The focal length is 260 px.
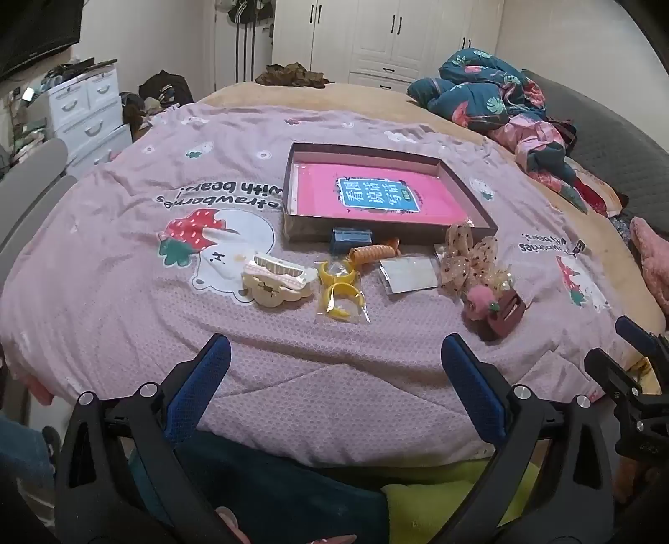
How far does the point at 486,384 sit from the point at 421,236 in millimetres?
262

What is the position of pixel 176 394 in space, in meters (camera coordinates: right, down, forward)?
(-0.051, 0.041, 0.064)

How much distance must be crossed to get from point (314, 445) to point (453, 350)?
144mm

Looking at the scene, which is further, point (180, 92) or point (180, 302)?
point (180, 92)

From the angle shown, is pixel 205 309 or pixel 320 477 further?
pixel 205 309

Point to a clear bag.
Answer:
(340, 293)

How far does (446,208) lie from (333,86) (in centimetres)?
136.2

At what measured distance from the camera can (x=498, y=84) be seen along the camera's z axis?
2.816 feet

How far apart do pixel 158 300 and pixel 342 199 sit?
0.926 ft

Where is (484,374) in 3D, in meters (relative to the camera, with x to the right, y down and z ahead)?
(0.055, 0.039, 0.076)

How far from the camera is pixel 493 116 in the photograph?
877mm

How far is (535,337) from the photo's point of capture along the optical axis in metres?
0.226

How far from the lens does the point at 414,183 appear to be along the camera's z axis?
1.464 feet

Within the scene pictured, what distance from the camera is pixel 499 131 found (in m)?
0.895

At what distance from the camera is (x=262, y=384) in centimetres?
18.4

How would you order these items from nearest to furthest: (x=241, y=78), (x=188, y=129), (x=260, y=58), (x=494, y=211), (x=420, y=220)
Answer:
(x=420, y=220) < (x=494, y=211) < (x=188, y=129) < (x=260, y=58) < (x=241, y=78)

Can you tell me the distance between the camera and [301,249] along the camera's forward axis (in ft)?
0.970

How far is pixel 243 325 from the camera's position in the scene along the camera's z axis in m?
0.215
